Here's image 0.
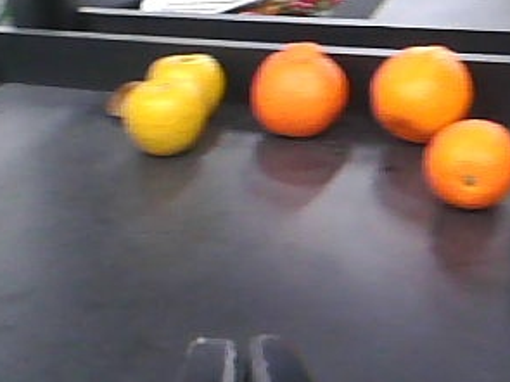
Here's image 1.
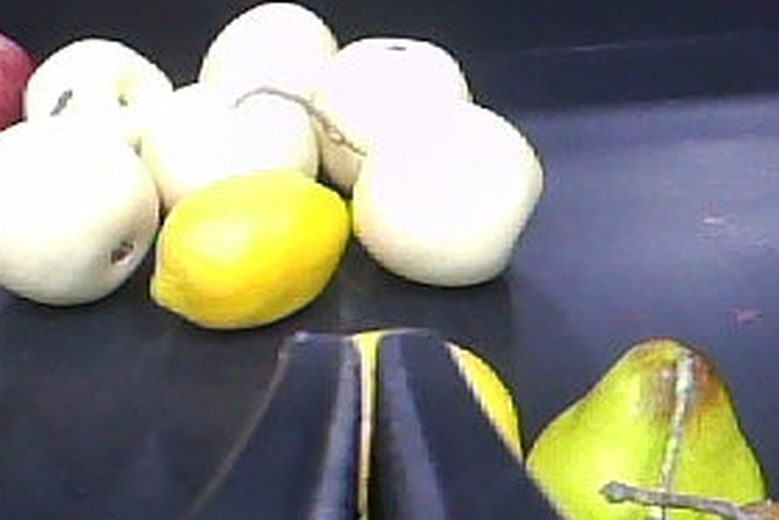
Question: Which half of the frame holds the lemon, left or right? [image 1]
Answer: left

